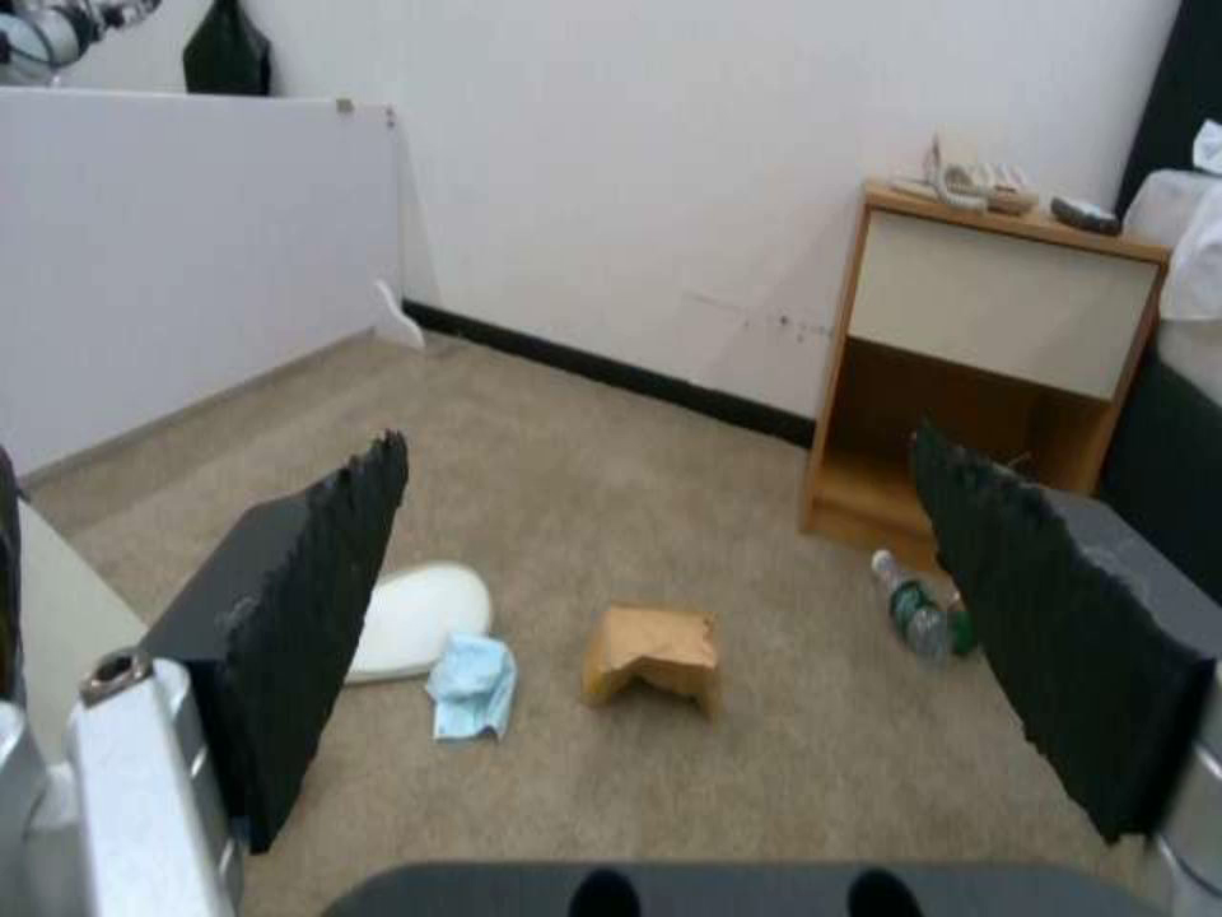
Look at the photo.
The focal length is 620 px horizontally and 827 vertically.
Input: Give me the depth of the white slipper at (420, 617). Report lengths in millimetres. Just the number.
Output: 751
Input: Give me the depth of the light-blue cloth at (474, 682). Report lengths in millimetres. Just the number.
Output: 691
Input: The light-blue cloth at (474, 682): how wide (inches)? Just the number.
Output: 3.9
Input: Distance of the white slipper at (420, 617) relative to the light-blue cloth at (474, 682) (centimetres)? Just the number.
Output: 10.8
